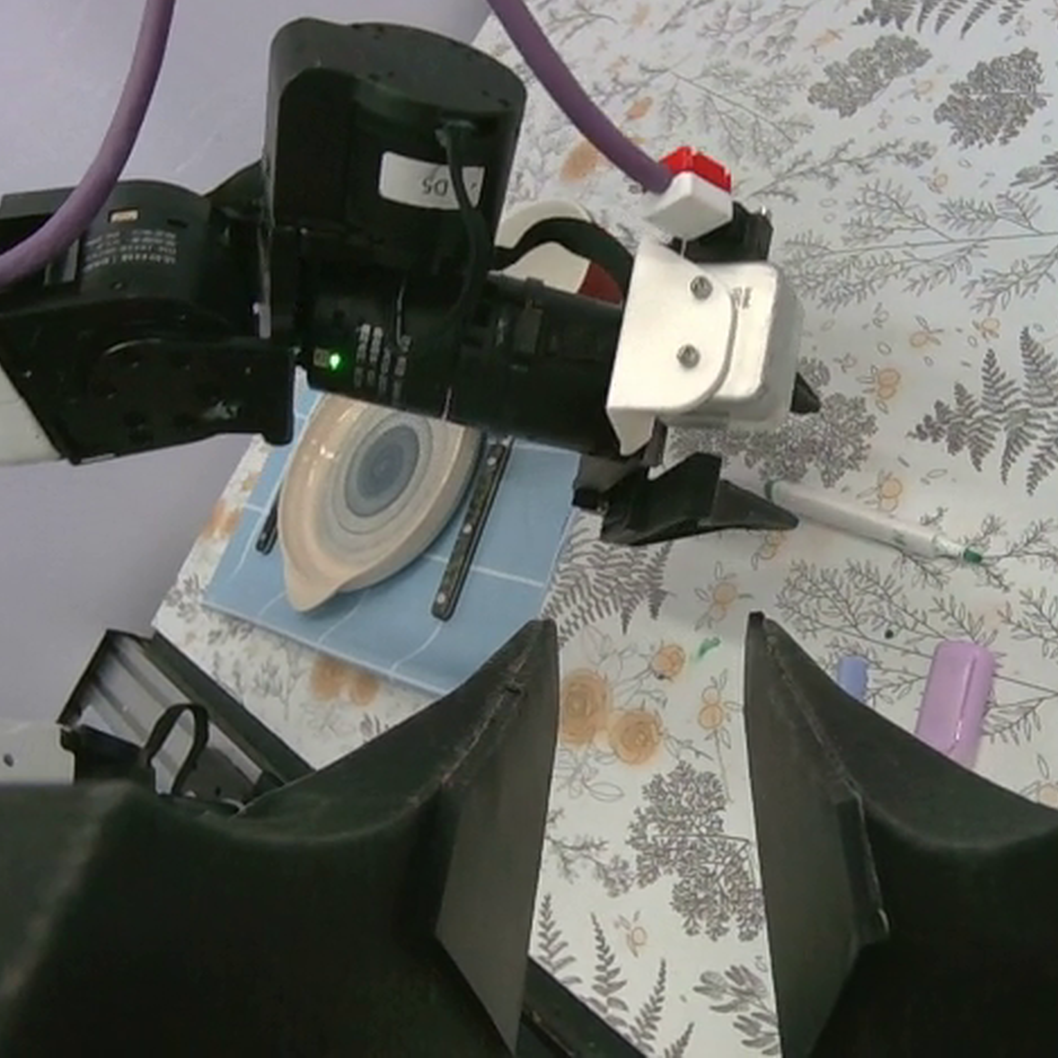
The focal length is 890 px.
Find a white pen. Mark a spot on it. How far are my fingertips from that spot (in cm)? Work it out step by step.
Where the fingertips would meet: pixel (651, 640), depth ≈ 14.9 cm
White pen: pixel (831, 510), depth ≈ 41.6 cm
Forward = object depth − fingertip depth = 41.6 − 14.9 = 26.7 cm
Right of the fingertips ≈ 8.2 cm
Down from the fingertips ≈ -2.6 cm
Total distance = √(forward² + right² + down²) = √(26.7² + 8.2² + (-2.6)²) = 28.1 cm
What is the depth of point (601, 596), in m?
0.481
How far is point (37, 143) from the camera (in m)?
0.638
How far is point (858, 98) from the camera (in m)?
0.519
